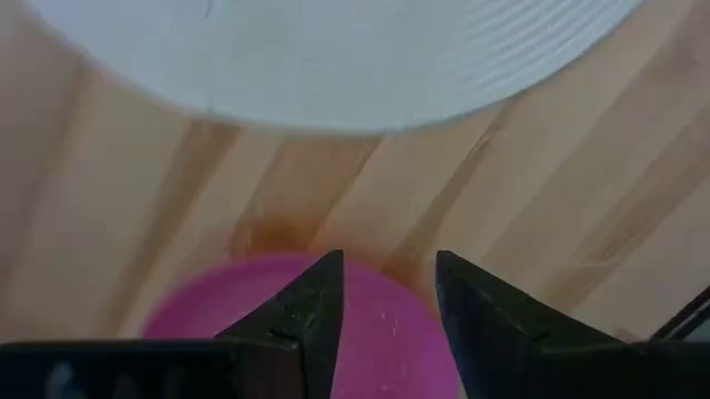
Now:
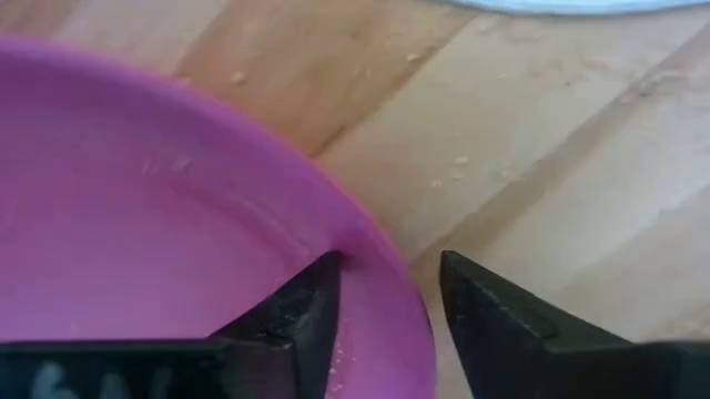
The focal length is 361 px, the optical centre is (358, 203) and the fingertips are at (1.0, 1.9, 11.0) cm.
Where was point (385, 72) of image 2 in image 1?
[349, 170]
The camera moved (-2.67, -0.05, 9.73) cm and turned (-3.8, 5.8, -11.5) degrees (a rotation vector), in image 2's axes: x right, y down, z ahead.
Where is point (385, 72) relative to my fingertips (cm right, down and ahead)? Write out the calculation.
Match in image 1: (349, 170)
Lens distortion: small
With the camera's turn undone = (349, 170) rotated by (3.8, -5.8, 11.5) degrees = (322, 141)
Parallax in y = 141 − 72 = 69 px
Pixels from centre = 141 − 203 = -62 px
Depth = (focal length × move down − pixels from centre × move ahead) ÷ parallax = (361 × (-0.05) − (-62) × 9.73) ÷ 69 = (-18.05 − (-603.26)) ÷ 69 = 585.21 ÷ 69 = 8.5 cm
Right of the camera = (x − centre x) × depth ÷ focal length = (385 − 358) × 8.5 ÷ 361 = 0.6 cm
Down from the camera = (y − centre y) × depth ÷ focal length = (72 − 203) × 8.5 ÷ 361 = -3.1 cm
Offset = (right, down, depth) − fingertips = (0.6, -3.1, 8.5) − (1.0, 1.9, 11.0) = (-0.4, -5.0, -2.5) cm
Between the fingers? no
